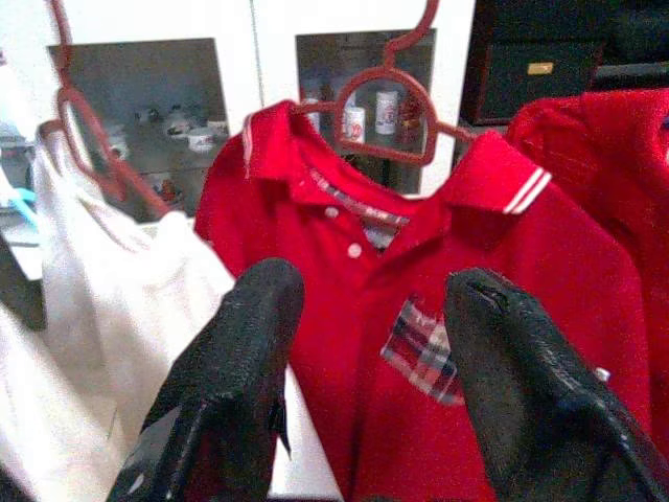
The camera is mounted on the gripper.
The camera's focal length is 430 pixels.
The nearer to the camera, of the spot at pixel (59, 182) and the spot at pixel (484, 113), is the spot at pixel (59, 182).
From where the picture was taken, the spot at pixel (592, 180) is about 0.280m away.
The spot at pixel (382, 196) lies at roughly 0.367m from the camera.
